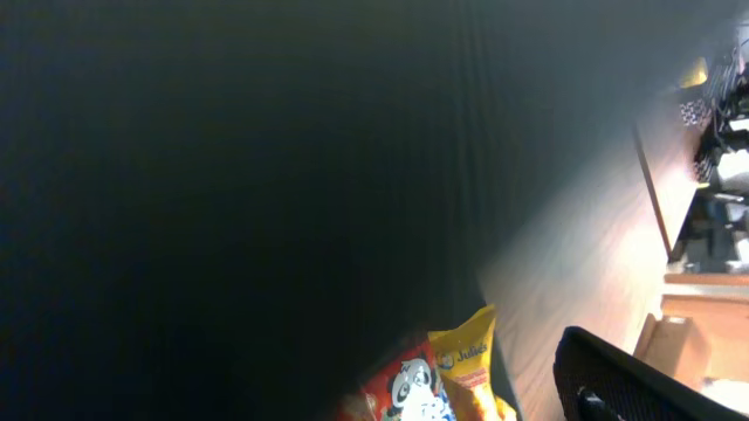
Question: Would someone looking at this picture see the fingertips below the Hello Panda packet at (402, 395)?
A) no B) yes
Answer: A)

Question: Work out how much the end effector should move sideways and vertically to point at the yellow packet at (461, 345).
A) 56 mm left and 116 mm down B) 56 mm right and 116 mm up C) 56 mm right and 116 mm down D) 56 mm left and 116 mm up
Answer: C)

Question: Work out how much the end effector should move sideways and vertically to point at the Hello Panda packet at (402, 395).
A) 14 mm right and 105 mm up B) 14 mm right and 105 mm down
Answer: B)

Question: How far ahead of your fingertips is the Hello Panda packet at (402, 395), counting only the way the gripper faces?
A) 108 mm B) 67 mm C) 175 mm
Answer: B)

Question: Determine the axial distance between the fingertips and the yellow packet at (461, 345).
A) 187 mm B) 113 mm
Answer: B)

